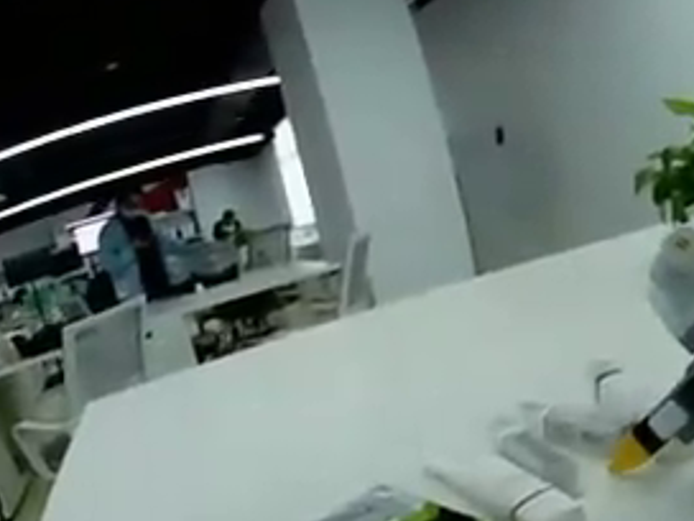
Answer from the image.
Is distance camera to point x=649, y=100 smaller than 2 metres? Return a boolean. false
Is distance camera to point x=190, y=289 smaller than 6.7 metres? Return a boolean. true
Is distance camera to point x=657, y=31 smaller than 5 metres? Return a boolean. true
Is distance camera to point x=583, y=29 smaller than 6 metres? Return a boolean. true
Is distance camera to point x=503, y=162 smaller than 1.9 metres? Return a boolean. false
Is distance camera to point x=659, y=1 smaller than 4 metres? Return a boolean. true
